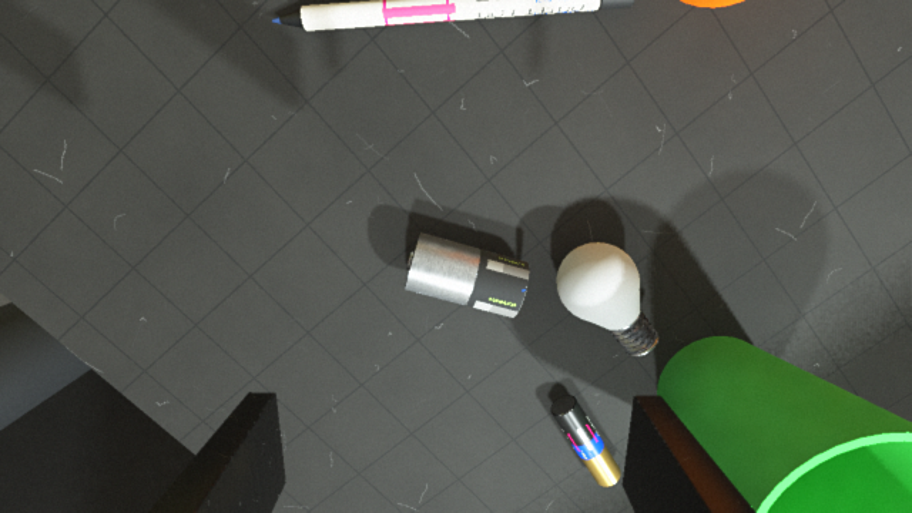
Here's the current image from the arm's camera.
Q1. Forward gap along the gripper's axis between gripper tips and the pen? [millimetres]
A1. 117

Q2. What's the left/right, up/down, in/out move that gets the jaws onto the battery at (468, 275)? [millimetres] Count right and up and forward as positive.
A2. (5, 4, 100)

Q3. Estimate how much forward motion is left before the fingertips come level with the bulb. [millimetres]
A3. 92

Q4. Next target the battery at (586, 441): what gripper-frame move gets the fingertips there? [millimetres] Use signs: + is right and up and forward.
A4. (64, -86, 112)

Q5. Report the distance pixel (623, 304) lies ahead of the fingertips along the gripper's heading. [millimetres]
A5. 93

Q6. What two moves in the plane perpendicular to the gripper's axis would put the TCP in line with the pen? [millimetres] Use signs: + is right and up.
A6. (-10, 107)

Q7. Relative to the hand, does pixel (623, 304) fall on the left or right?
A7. right

